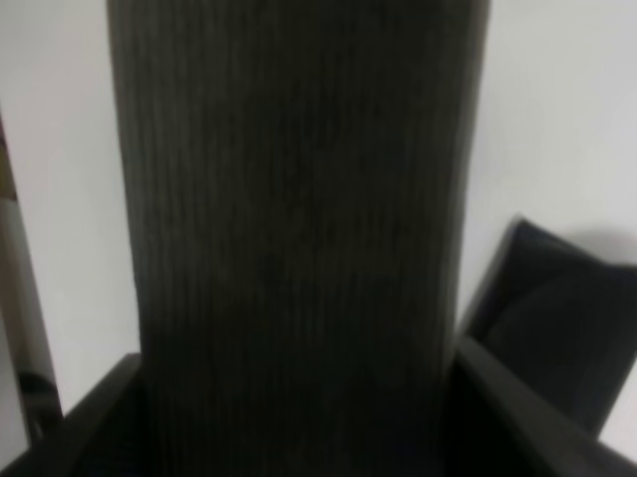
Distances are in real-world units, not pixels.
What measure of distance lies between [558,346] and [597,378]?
2.0cm

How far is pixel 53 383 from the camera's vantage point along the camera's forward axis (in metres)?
0.258

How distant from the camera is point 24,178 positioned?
0.264 m

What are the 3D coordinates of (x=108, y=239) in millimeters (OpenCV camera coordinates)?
(-94, -5, 268)

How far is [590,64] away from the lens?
0.306 metres

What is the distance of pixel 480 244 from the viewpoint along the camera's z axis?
29.2 centimetres

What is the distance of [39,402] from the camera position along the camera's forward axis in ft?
0.842

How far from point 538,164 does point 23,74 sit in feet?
0.786

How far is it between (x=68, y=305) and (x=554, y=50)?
258 millimetres

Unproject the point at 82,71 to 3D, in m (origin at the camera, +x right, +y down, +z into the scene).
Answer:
(-0.108, -0.080, 0.274)

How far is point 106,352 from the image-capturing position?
0.862ft

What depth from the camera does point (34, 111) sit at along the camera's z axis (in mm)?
268

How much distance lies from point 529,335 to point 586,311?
0.028 meters

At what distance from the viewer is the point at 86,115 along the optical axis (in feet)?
0.893

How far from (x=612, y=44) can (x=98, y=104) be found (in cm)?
25.0

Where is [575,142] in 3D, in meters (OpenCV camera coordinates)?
(0.123, -0.053, 0.301)

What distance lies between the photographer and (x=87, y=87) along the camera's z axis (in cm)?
27.3

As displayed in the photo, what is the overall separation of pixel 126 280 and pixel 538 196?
0.196 metres
